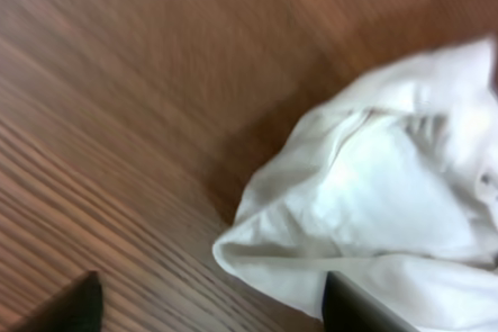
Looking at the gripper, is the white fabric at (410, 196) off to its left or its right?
Right
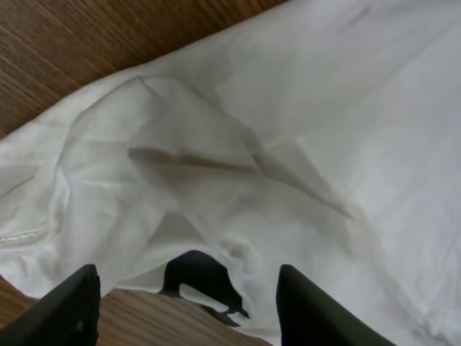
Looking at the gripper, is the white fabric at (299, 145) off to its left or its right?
Right
